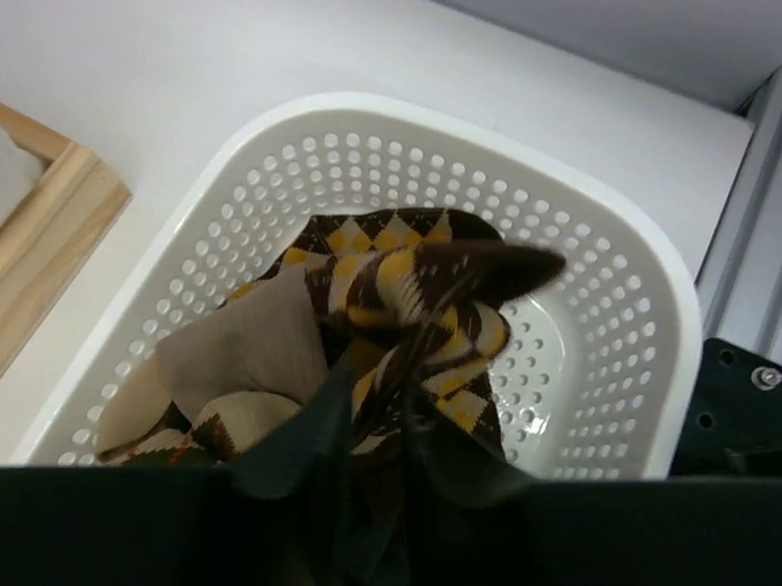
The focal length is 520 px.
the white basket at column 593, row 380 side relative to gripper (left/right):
right
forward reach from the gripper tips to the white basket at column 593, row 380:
7.0 centimetres
